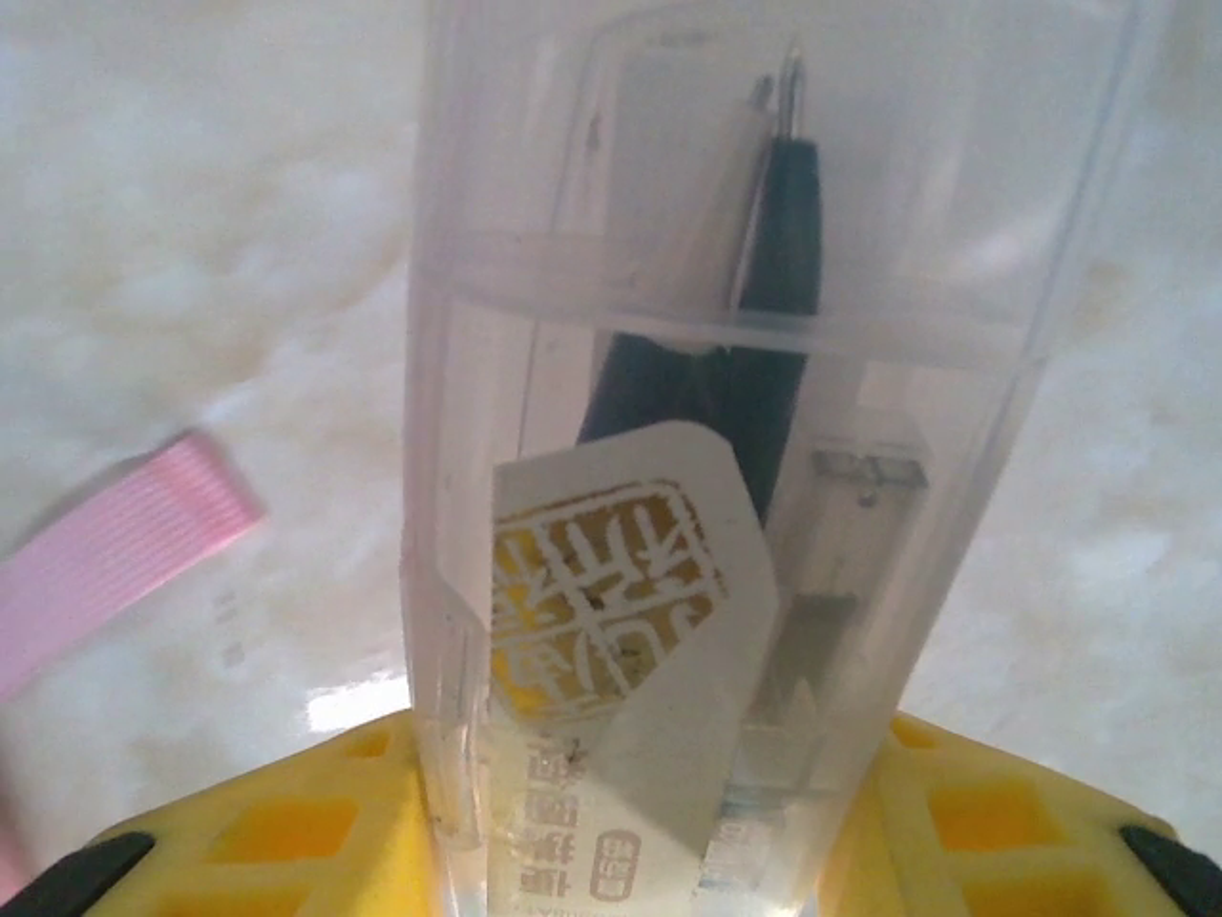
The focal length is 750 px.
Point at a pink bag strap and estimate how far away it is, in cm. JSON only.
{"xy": [115, 554], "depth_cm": 18.9}
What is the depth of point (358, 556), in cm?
18.0
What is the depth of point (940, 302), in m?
0.149
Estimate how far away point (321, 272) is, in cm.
16.1
